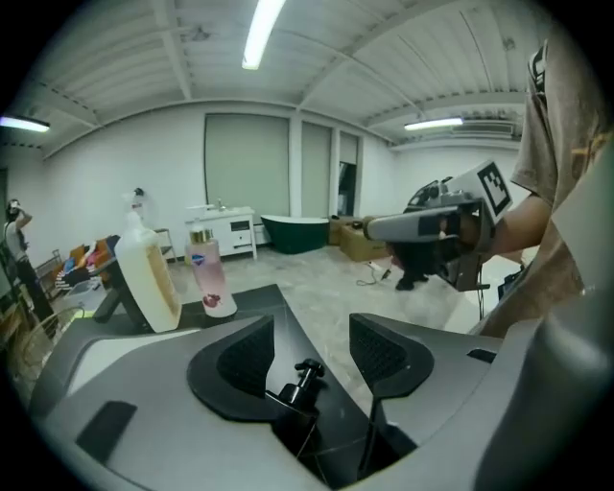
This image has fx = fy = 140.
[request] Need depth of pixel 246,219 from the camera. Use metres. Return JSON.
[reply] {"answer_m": 2.1}
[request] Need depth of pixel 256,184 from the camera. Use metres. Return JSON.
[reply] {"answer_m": 2.6}
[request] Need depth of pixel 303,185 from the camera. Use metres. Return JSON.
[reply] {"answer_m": 3.1}
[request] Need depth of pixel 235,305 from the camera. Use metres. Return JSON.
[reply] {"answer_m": 0.3}
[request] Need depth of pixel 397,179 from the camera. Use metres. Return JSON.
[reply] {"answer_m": 3.9}
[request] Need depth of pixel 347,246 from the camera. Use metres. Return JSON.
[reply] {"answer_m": 2.5}
